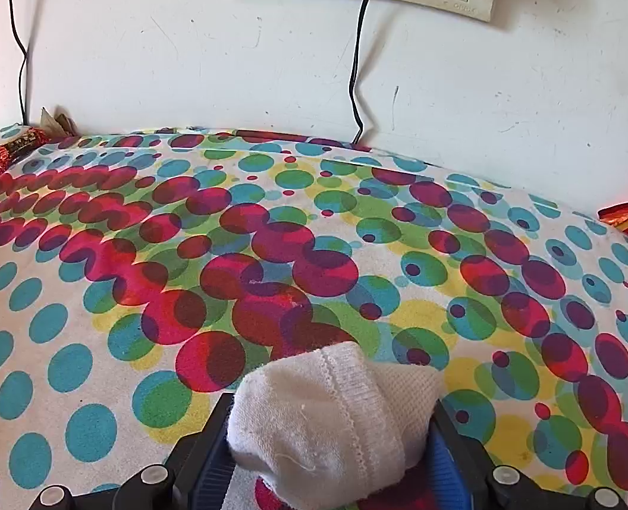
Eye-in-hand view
Point column 515, row 131 closer than point column 194, row 257? -> nope
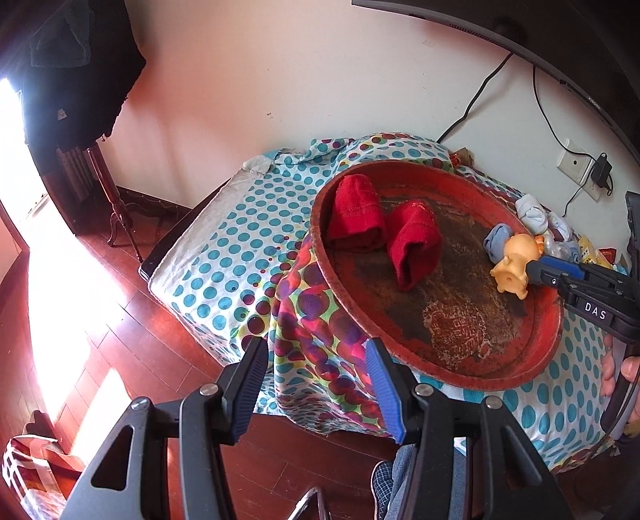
Point column 500, row 323 closer than point column 471, row 233? -> yep
